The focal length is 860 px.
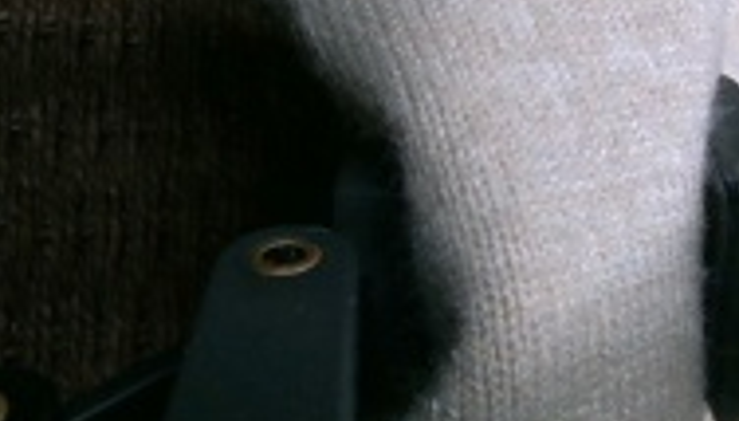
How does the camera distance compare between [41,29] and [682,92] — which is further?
[41,29]

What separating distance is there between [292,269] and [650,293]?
3.4cm

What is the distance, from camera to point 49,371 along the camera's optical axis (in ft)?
0.677

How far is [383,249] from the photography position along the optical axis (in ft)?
0.281

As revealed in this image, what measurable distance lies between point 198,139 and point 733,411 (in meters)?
0.171

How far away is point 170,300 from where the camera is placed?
0.218m

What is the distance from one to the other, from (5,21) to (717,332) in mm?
195

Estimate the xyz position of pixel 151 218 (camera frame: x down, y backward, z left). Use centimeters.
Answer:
(0.1, -22.2, 5.3)

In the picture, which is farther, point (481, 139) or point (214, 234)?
point (214, 234)

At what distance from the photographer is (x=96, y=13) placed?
22.9cm

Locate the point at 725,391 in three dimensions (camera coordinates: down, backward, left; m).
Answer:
(0.018, -0.084, -0.036)

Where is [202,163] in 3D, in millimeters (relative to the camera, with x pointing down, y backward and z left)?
(-13, -229, 42)

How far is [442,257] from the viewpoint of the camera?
0.082 metres

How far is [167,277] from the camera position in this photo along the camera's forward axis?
219 mm

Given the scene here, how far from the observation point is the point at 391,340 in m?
0.085

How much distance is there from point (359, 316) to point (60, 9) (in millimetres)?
179

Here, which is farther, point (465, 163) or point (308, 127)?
point (308, 127)

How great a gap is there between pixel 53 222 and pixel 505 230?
0.160m

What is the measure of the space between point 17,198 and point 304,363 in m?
0.168

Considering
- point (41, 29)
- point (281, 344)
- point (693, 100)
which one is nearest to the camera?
point (281, 344)

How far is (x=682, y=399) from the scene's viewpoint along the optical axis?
0.082 metres

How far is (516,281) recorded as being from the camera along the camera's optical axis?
3.12 inches

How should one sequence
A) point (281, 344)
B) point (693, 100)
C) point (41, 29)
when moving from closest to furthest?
point (281, 344) → point (693, 100) → point (41, 29)
